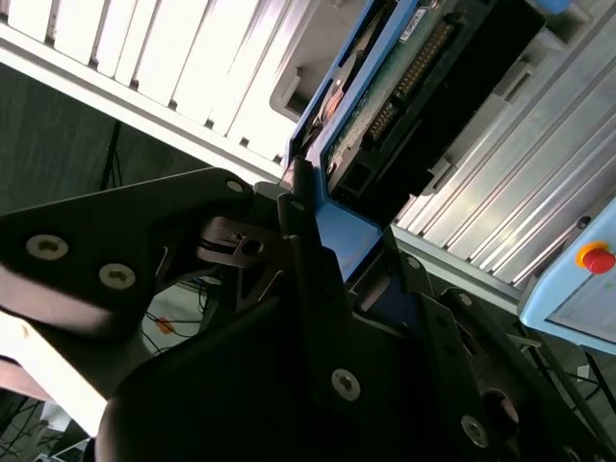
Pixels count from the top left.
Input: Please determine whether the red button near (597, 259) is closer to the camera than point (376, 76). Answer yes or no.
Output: no
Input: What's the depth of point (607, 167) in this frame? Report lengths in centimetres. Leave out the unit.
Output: 42.3
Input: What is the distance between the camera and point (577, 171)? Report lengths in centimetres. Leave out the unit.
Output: 42.5
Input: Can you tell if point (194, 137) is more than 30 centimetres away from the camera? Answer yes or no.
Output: yes
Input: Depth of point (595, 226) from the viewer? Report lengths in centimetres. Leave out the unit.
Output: 41.8
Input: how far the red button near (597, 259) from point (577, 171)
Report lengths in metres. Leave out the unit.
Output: 0.100
